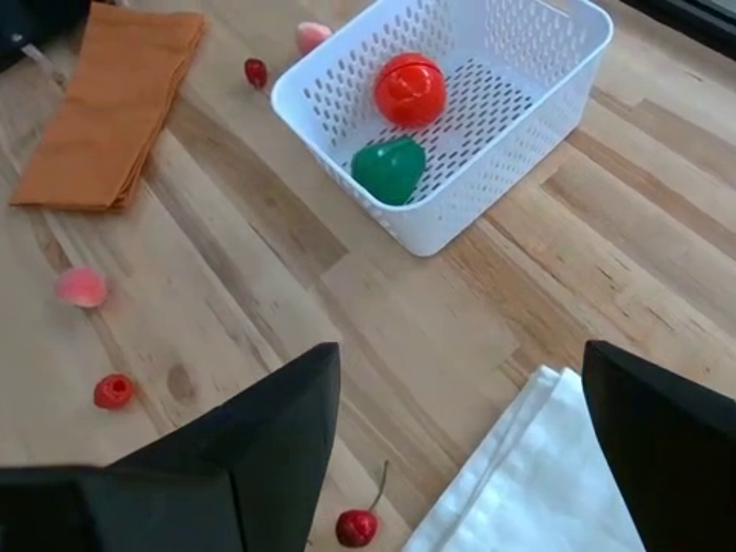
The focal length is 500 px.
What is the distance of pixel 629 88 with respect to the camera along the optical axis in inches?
14.62

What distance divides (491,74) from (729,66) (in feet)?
0.60

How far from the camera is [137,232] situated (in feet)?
1.44

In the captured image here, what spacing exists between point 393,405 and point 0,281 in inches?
14.21

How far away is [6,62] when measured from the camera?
22.57 inches

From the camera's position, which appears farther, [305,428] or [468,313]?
[468,313]

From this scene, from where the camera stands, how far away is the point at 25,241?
46.7cm

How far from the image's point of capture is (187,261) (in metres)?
0.41

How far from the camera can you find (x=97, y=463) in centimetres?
36.3

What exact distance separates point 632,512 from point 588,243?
27.9cm

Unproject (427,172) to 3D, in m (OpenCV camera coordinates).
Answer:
(0.047, -0.080, 0.384)

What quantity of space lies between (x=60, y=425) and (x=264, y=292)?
17.4cm

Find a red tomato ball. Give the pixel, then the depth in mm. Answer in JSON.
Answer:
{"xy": [410, 88], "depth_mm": 365}

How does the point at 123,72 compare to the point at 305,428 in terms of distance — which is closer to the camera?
the point at 305,428

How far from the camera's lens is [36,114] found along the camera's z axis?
53.6 centimetres

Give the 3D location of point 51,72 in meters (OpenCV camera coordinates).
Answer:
(-0.330, -0.213, 0.557)

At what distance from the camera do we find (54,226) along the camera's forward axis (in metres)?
0.47

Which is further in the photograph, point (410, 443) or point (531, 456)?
point (410, 443)
